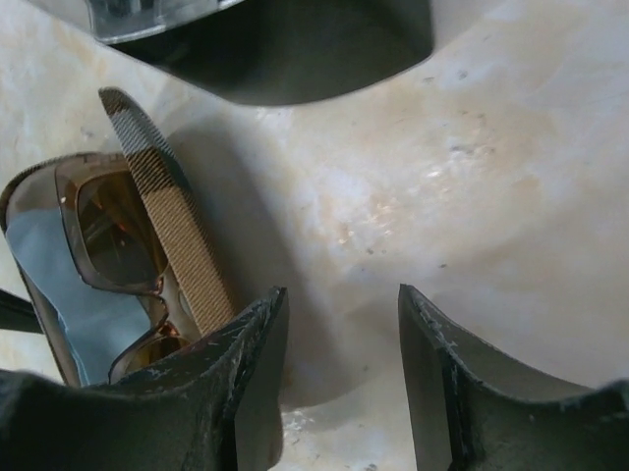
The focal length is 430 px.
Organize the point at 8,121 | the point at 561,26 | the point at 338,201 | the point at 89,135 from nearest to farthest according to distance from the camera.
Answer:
the point at 561,26
the point at 338,201
the point at 89,135
the point at 8,121

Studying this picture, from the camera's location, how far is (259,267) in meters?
0.193

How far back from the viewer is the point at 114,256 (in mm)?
190

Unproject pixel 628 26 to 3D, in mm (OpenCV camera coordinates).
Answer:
(91, -60, 114)

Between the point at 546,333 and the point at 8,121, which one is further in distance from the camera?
the point at 8,121

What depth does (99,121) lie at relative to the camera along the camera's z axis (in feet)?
0.776

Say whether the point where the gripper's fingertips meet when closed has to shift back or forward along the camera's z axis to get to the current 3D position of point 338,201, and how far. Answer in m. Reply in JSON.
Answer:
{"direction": "forward", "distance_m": 0.020}

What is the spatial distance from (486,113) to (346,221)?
6.5cm

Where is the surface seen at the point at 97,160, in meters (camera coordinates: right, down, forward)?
(-0.098, -0.034, 0.203)

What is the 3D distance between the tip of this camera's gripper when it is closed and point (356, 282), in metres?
0.022

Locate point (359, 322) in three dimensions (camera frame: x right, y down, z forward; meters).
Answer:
(0.018, 0.035, 0.170)

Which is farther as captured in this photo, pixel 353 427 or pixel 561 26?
pixel 353 427

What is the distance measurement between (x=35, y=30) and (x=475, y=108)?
253 millimetres

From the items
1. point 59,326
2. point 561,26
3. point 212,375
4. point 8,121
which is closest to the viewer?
point 212,375

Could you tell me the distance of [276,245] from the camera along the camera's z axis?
7.35 inches

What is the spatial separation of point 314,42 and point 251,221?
88mm

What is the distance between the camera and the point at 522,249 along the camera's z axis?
13.6cm

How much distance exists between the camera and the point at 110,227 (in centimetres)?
19.0

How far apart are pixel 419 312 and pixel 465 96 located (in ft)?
0.250

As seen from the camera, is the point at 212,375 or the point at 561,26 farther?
the point at 561,26

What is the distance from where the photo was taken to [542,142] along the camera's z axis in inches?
5.07

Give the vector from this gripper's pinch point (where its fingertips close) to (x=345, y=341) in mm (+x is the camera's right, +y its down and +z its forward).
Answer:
(3, 22, 26)

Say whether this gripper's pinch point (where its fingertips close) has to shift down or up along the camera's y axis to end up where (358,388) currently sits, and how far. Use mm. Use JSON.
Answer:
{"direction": "down", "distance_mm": 42}

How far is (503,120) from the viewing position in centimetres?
13.4

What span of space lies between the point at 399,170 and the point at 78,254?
5.55 inches

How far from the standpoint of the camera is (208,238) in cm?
15.9

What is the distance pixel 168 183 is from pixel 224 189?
4.6 cm
